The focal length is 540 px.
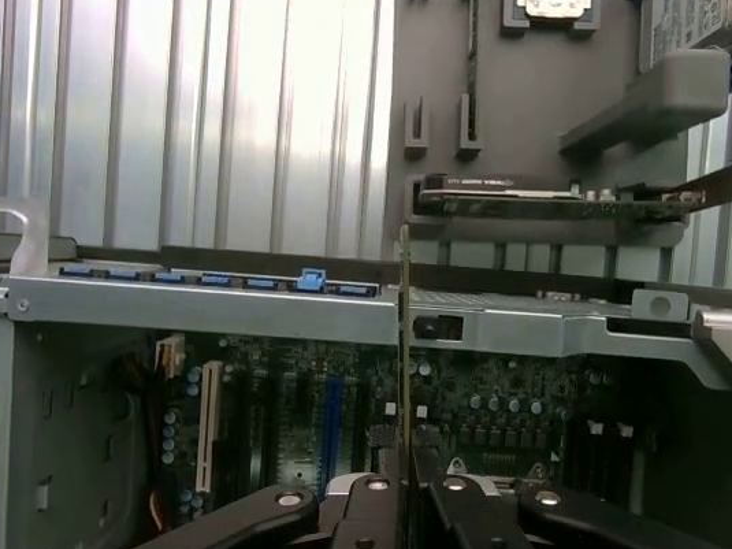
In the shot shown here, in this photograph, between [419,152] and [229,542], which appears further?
[419,152]

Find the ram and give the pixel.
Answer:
(407, 340)

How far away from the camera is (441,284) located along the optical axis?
365 mm

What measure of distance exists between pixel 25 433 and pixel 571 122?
1.189 feet

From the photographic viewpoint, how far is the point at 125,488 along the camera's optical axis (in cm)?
33.8

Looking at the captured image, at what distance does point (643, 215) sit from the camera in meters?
0.329

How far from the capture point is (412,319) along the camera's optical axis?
214mm

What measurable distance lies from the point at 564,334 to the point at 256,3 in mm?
314

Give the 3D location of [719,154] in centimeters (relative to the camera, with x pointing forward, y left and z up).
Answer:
(37.6, -25.3, 8.6)

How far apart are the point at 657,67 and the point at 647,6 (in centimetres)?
14.6

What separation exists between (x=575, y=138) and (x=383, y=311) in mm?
208

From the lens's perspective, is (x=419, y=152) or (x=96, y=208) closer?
(x=419, y=152)

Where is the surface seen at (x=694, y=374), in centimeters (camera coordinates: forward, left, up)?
(22.9, -14.3, -4.4)

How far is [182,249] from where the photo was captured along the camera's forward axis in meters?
0.371

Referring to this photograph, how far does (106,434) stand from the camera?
308 millimetres

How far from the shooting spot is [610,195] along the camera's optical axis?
29.8cm

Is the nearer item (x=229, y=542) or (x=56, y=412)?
(x=229, y=542)

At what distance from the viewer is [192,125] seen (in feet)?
1.256
